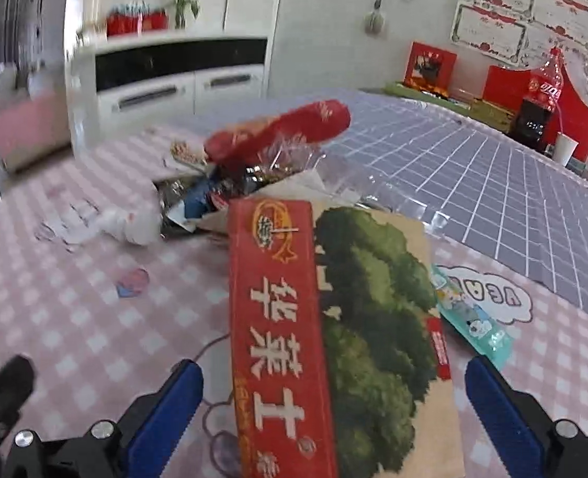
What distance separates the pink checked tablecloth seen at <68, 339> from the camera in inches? 5.2
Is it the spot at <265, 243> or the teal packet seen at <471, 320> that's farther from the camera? teal packet seen at <471, 320>
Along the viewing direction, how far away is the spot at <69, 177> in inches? 10.6
